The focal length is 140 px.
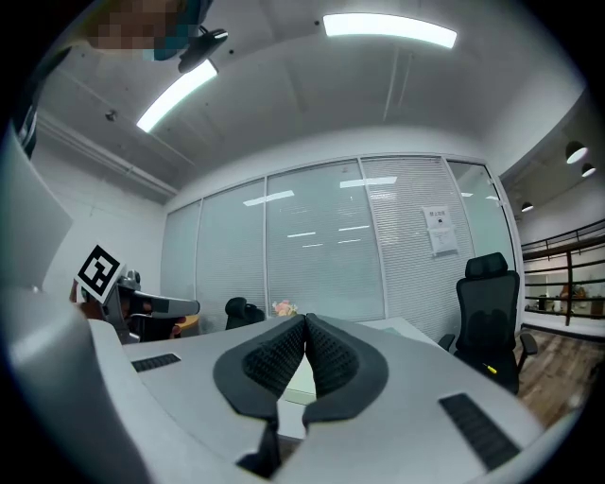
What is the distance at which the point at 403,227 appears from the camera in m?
1.24

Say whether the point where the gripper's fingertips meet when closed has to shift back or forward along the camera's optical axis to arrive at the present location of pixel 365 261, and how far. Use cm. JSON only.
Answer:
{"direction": "forward", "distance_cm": 116.0}

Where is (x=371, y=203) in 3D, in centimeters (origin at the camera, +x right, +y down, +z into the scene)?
(68.0, -39.8, 135.6)

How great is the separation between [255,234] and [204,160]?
2.15 m

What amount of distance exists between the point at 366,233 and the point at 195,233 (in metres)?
2.29

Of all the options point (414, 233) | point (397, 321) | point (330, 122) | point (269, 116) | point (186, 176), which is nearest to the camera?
point (397, 321)

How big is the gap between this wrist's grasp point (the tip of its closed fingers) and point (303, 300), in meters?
1.31

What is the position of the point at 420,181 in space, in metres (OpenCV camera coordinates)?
(1.306, -0.686, 1.284)

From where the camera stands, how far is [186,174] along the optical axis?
7.545ft

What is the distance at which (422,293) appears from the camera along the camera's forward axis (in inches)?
42.42

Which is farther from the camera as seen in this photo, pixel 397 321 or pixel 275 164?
pixel 275 164

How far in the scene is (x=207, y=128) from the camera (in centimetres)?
200.8

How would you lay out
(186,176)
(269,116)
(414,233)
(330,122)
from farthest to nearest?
(186,176)
(269,116)
(330,122)
(414,233)

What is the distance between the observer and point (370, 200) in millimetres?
1368

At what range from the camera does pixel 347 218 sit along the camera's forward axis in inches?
54.70

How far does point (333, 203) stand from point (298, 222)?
419 millimetres

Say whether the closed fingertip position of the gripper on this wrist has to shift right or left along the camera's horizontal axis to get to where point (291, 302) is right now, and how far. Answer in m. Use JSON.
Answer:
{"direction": "left", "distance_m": 0.117}

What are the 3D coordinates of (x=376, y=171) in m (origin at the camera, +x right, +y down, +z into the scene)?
(0.817, -0.804, 1.420)

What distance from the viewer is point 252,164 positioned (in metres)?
1.85

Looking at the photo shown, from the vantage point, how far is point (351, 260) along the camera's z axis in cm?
130.0

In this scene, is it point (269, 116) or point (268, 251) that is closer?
point (268, 251)

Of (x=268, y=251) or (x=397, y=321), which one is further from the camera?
(x=268, y=251)

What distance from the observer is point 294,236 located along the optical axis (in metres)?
1.48

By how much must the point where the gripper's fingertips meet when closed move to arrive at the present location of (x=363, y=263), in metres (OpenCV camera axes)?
(0.557, 0.138, 1.162)

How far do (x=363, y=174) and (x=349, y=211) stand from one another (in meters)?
0.49

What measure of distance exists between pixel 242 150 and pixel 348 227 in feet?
6.78

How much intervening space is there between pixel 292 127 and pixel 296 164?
0.82 meters
